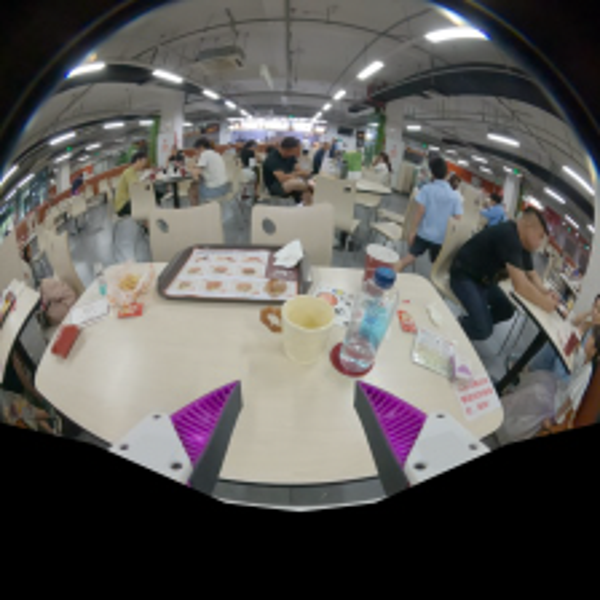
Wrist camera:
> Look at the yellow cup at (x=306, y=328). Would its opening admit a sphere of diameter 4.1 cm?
Yes
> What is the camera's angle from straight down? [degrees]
51
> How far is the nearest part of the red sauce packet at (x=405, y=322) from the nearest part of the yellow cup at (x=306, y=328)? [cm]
21.4
